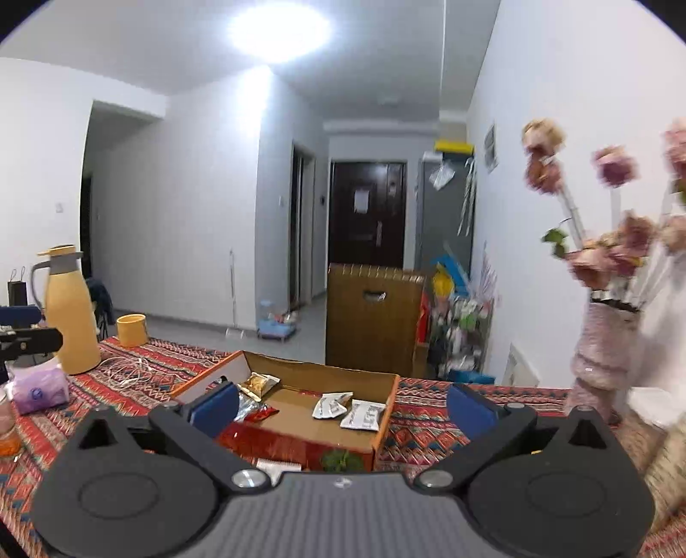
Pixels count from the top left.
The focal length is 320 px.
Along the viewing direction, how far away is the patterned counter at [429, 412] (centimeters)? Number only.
55.9
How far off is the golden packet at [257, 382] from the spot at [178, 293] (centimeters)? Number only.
304.5
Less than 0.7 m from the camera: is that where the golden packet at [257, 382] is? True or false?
true
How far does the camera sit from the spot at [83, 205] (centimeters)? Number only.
327.6
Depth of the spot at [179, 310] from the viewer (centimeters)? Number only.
318.2
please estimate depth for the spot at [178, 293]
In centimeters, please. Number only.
313.8
